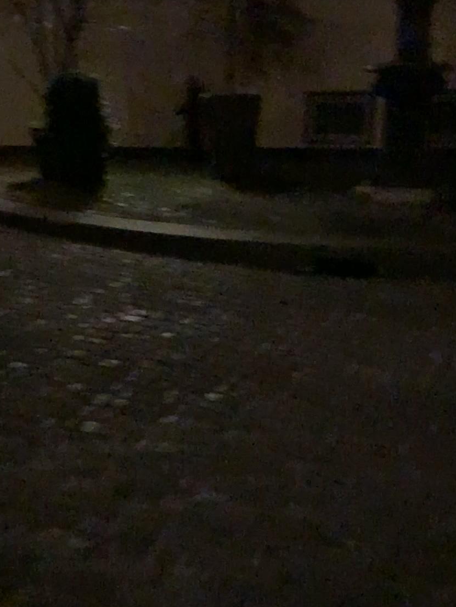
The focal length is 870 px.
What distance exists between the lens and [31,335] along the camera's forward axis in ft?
13.3

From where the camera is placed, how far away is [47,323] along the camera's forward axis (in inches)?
167

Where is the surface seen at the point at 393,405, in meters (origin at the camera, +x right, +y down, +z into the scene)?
(0.62, 0.38, 3.32)

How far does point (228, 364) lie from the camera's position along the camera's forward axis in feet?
12.3

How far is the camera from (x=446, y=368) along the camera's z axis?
3723 millimetres

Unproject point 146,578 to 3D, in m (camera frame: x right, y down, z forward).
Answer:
(-0.21, 0.71, 2.22)

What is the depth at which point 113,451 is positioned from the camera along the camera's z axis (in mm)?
2925

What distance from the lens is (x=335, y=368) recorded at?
3703 millimetres

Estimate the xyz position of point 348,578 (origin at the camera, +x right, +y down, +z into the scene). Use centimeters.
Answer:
(31, 70, 223)

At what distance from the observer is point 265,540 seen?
240 cm

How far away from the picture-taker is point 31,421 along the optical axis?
3.13 meters

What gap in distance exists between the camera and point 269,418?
3.20 m
